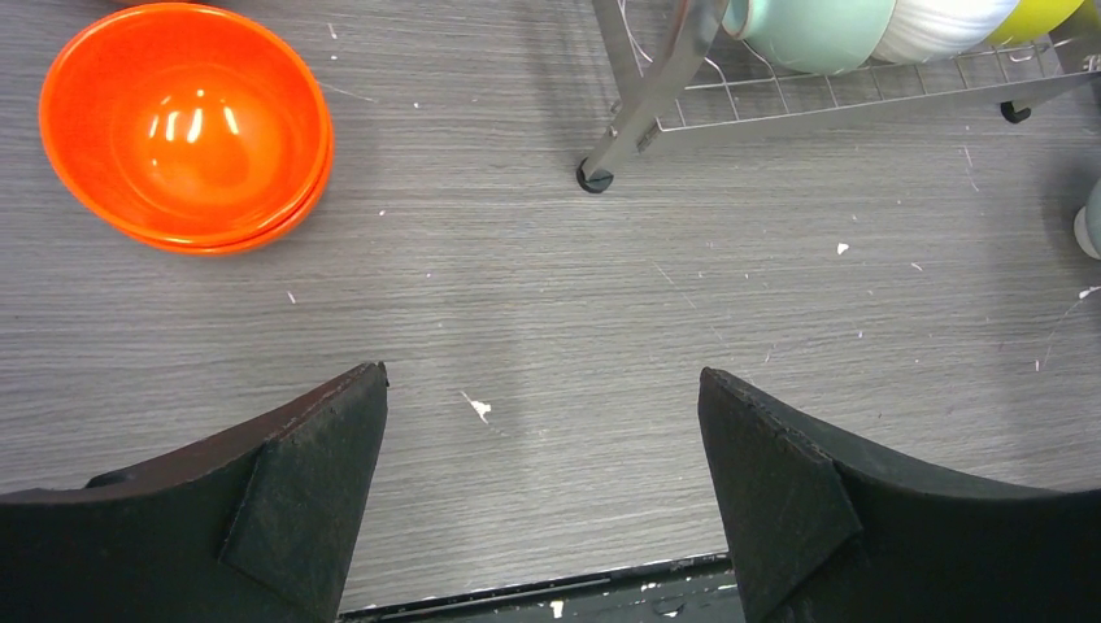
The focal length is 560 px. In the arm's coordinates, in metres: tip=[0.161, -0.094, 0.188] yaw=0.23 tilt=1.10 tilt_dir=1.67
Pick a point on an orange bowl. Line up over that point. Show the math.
Orange bowl: pixel (185, 122)
Where the gripper would land: (468, 409)
Error right in the image ≈ -0.145 m
Error up in the image ≈ 0.131 m
Image right, in the arm's axes = (cos(yaw), sin(yaw)) = (cos(0.23), sin(0.23)) = (0.974, 0.228)
Image up, in the arm's axes = (-sin(yaw), cos(yaw)) = (-0.228, 0.974)
Move = error right × image right + error up × image up = -0.145 × (0.974, 0.228) + 0.131 × (-0.228, 0.974) = (-0.171, 0.095) m
New position = tip + move = (0.161, -0.094) + (-0.171, 0.095) = (-0.010, 0.001) m
Distance to move = √((-0.171)² + 0.095²) = 0.196 m
Lined up before the move (within 0.02 m)? 0.196 ≥ 0.02, so no
